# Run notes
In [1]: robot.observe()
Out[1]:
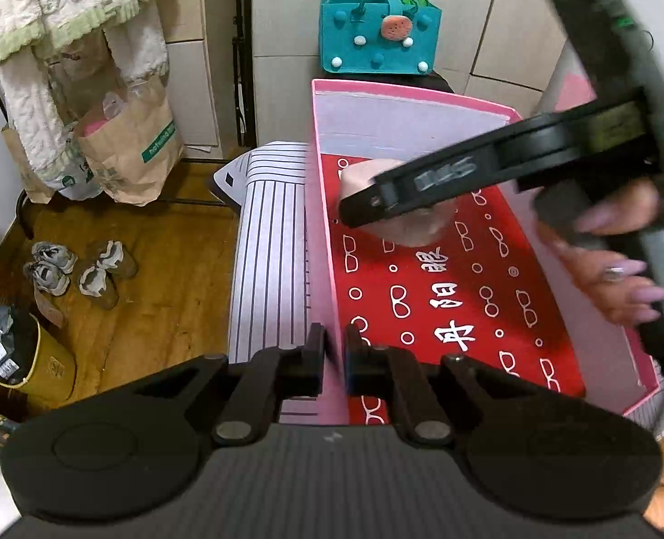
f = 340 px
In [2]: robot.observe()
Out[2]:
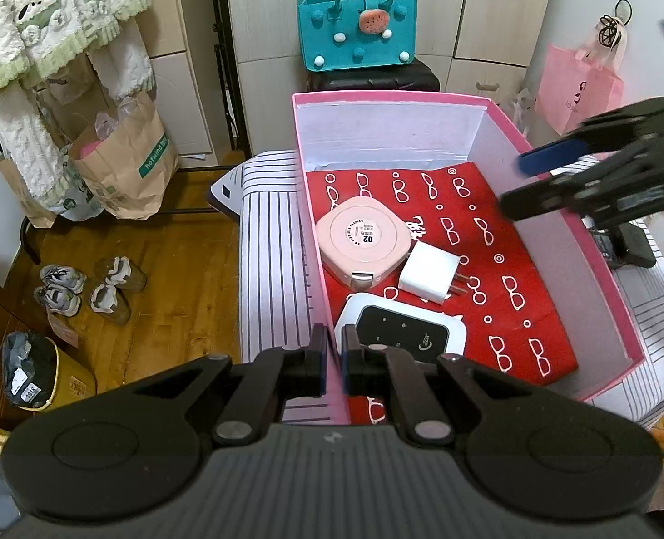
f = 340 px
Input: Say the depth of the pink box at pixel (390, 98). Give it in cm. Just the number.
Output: 28
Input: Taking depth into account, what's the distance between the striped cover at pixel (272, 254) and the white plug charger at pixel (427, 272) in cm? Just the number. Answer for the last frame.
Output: 13
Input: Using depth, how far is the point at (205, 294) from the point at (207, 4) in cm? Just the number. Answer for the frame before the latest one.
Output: 92
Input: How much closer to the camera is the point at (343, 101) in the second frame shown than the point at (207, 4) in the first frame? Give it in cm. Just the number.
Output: 48
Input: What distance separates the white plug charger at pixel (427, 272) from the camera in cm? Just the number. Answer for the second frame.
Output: 27
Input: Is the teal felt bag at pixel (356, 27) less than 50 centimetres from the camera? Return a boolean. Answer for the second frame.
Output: False
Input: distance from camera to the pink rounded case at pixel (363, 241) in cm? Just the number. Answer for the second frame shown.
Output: 27
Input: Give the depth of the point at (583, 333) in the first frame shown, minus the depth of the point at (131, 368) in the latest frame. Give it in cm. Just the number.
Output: -66
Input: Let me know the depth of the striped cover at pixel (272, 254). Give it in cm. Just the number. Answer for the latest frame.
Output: 30
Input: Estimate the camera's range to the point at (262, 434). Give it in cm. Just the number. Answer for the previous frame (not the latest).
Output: 6
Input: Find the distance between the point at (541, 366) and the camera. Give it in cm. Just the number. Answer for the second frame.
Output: 22
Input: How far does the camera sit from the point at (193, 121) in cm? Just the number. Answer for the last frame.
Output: 110
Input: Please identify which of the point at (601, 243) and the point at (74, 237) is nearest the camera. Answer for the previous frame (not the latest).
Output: point at (601, 243)
